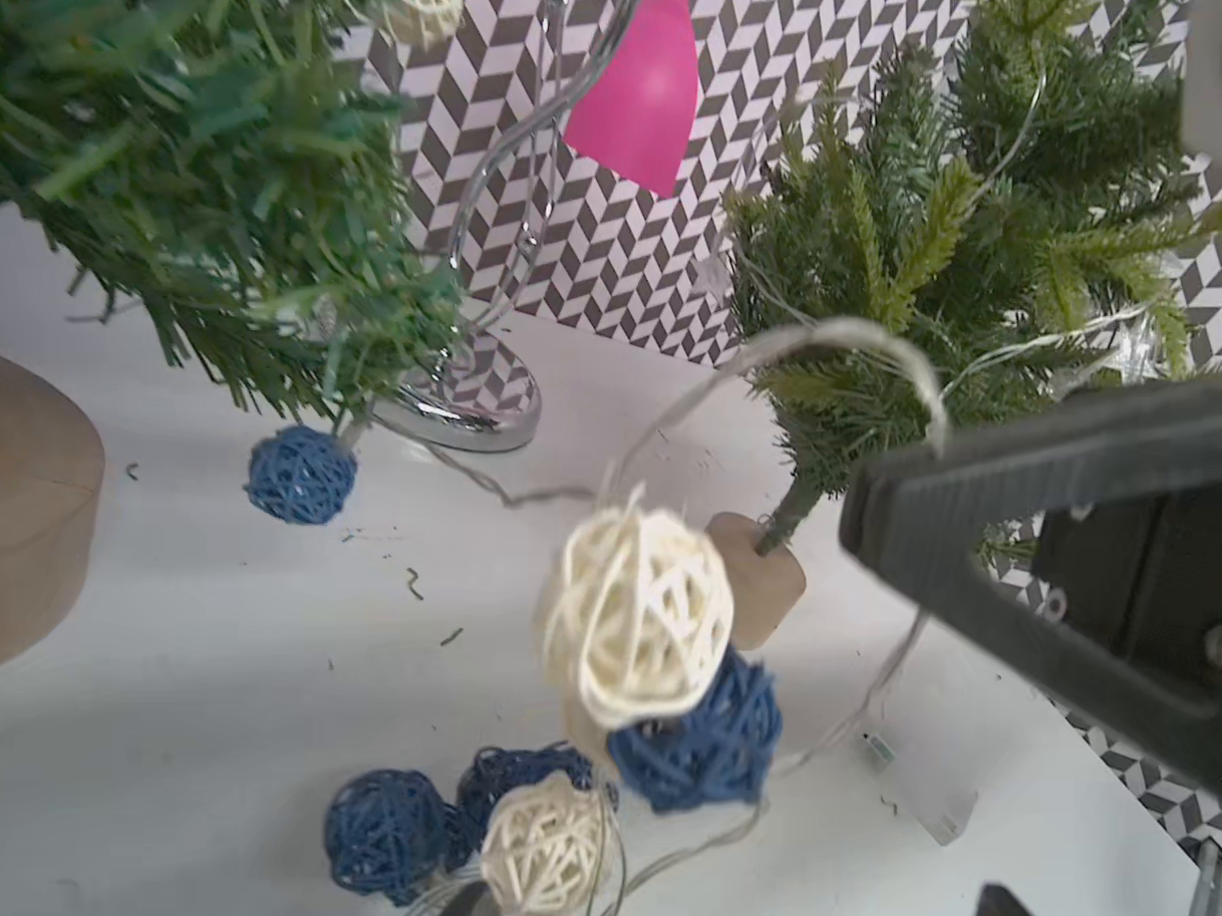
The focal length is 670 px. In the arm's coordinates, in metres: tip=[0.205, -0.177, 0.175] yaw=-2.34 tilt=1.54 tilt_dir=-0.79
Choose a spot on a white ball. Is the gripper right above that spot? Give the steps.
White ball: pixel (638, 613)
Where the gripper would land: below the image
Gap right in the image ≈ -0.020 m
Gap up in the image ≈ 0.021 m
Image right, in the arm's axes = (cos(yaw), sin(yaw)) = (cos(-2.34), sin(-2.34)) = (-0.696, -0.718)
Image up, in the arm's axes = (-sin(yaw), cos(yaw)) = (0.718, -0.696)
Move = gap right × image right + gap up × image up = -0.020 × (-0.696, -0.718) + 0.021 × (0.718, -0.696) = (0.029, 0.000) m
Goal = tip + move = (0.205, -0.177) + (0.029, 0.000) = (0.234, -0.177) m
Distance to move = √(0.029² + 0.000²) = 0.029 m
Lined up (within 0.02 m)? 0.029 ≥ 0.02, so no
